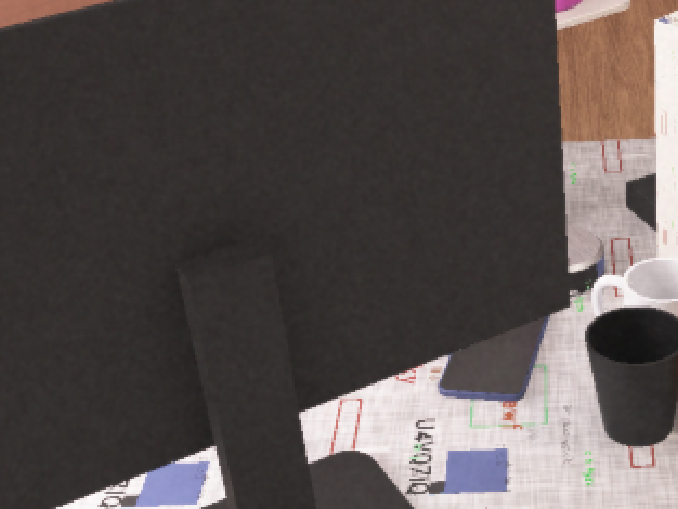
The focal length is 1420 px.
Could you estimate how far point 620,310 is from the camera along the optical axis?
3.763ft

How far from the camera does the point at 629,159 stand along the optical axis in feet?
5.077

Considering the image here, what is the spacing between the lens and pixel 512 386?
1214 mm

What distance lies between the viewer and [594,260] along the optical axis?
1321mm

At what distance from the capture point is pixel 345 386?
3.380 feet

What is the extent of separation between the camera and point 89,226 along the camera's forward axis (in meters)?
0.891

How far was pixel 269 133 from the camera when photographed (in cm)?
91.4

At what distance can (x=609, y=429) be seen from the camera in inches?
45.05

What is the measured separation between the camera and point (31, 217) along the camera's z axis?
873 millimetres
